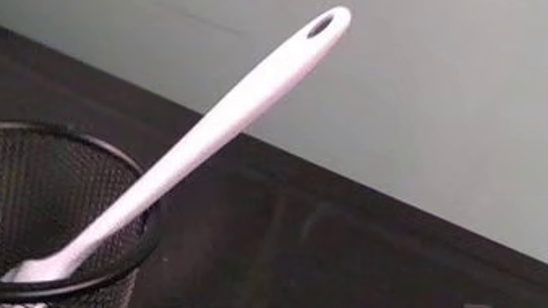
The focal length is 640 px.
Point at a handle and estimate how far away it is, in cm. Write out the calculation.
Pixel: (278, 75)
Opposite edges: (52, 267), (349, 13)
Span in pixels = sqrt((349 - 52)^2 + (267 - 13)^2) = 391 px
Real span: about 13.1 cm
Depth = focal length * real span / span in pixels = 640 * 13.1 / 391 = 21.4 cm
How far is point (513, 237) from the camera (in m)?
0.777
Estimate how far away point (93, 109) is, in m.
0.441
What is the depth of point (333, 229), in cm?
40.5
